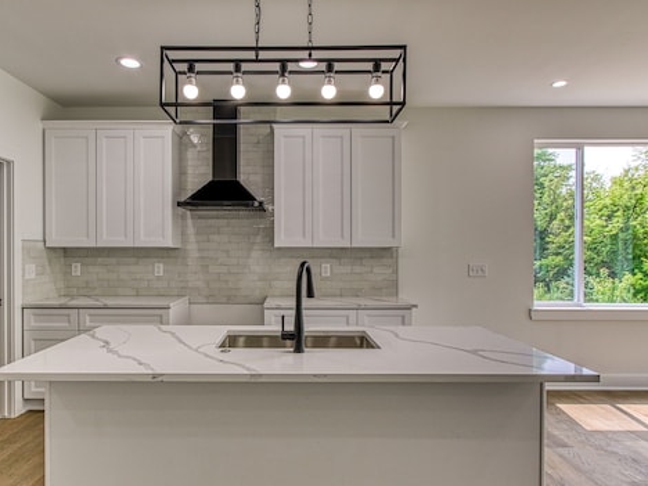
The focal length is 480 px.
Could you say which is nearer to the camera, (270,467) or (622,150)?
(270,467)

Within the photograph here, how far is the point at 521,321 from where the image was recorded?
4.53 metres

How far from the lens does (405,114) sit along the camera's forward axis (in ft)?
14.8

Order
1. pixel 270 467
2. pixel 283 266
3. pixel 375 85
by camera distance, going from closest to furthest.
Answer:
1. pixel 270 467
2. pixel 375 85
3. pixel 283 266

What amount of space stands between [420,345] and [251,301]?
2434mm

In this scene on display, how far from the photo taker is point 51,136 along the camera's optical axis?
3896 mm

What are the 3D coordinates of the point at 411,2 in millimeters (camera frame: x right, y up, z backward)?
(455, 1267, -2605)

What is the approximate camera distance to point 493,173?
180 inches

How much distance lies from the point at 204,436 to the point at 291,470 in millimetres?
355

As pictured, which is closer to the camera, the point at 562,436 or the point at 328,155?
the point at 562,436

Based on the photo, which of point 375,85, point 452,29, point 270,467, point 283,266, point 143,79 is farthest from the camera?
point 283,266

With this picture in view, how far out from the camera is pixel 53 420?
66.4 inches

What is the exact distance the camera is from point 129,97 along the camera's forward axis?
13.2 feet

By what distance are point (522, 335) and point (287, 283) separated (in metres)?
2.23

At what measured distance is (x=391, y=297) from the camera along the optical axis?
432 cm

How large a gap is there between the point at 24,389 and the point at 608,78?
5100 millimetres

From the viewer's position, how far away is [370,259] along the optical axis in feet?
14.3

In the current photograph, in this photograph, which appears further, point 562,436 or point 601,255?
point 601,255

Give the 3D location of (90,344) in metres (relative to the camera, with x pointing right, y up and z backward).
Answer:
(-1.02, -0.44, -1.99)

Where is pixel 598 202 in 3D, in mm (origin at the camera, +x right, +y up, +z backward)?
(2569, 370, -4720)

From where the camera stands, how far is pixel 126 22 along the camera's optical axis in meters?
2.73

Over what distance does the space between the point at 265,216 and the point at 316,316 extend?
109 centimetres

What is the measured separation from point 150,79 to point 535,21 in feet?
8.65
